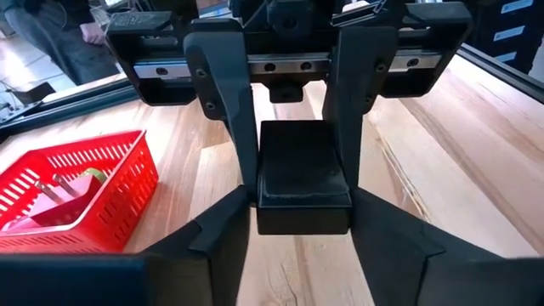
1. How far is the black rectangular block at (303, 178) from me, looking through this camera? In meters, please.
0.107 m.
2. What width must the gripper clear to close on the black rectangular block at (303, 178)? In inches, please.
1.3 in.
